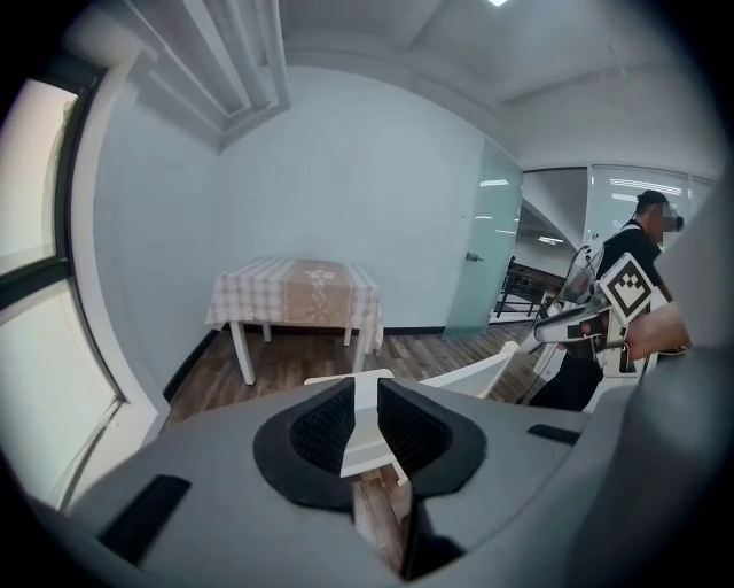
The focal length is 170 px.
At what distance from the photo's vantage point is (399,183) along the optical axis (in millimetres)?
1370

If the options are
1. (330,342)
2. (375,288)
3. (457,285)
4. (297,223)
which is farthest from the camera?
(457,285)

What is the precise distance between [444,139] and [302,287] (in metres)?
1.92

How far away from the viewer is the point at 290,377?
1105 mm

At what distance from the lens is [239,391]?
2.882 feet

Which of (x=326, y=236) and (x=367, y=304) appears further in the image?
(x=326, y=236)

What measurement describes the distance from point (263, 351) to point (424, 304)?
1646 millimetres

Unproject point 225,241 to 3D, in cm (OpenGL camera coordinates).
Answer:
(-115.5, 41.3, -115.3)

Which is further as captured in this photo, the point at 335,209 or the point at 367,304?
the point at 335,209

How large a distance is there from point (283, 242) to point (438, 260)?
4.866 feet

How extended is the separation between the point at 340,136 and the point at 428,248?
129.0cm

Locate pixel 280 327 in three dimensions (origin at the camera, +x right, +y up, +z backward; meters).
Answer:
(-0.813, -0.331, -1.508)

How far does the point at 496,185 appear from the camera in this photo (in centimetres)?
156.5

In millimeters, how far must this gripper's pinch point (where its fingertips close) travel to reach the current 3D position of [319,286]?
735

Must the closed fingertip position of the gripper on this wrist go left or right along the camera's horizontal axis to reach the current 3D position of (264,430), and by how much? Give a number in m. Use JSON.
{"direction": "left", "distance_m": 0.048}

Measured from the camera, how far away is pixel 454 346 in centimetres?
183.2

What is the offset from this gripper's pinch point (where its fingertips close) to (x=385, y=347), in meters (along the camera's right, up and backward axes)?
(0.174, -0.488, -1.550)

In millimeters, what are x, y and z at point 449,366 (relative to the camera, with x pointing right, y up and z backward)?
(772, -705, -1482)

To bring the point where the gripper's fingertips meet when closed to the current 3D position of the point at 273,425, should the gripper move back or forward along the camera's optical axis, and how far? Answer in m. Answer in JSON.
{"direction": "back", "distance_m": 0.055}

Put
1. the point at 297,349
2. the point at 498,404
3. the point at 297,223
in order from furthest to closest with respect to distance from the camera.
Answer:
1. the point at 297,349
2. the point at 297,223
3. the point at 498,404

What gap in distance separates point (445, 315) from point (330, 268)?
1541mm

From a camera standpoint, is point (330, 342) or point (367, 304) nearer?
point (367, 304)

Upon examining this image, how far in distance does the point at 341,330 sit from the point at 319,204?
1.16 meters

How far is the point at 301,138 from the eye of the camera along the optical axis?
3.464 ft

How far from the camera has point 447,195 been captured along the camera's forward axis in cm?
151.7

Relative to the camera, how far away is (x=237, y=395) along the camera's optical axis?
844 mm

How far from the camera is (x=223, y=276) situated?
68.1 centimetres
